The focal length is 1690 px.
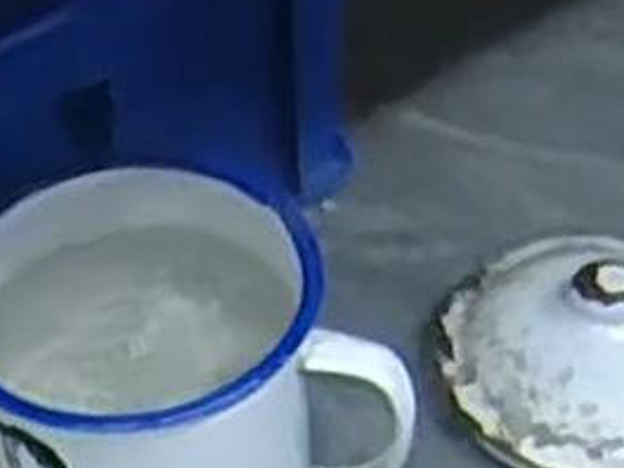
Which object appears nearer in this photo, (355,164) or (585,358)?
(585,358)

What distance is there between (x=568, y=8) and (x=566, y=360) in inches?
9.34

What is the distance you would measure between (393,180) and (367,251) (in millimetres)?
42

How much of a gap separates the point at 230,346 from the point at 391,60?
0.222 metres

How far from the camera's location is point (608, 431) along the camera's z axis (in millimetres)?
522

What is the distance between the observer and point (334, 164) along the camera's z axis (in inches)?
25.10

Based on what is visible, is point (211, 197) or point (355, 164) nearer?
point (211, 197)

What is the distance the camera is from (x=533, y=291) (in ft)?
1.835

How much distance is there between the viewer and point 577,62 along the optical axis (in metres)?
0.697

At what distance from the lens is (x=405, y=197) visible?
2.101 feet

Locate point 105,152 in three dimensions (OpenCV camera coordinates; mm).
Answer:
(-65, -26, 525)

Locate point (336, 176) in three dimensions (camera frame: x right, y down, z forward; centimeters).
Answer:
(0.9, -2.2, 64.1)

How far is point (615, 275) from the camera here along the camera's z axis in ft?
1.755

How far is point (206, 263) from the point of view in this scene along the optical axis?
509 mm

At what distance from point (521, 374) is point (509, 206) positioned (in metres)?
0.113

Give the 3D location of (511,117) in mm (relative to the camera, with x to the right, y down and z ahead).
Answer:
(78, -46, 677)

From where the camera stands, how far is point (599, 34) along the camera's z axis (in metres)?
0.711

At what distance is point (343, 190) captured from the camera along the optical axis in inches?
25.28

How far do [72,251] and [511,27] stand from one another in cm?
28.0

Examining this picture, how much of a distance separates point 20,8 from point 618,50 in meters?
0.295
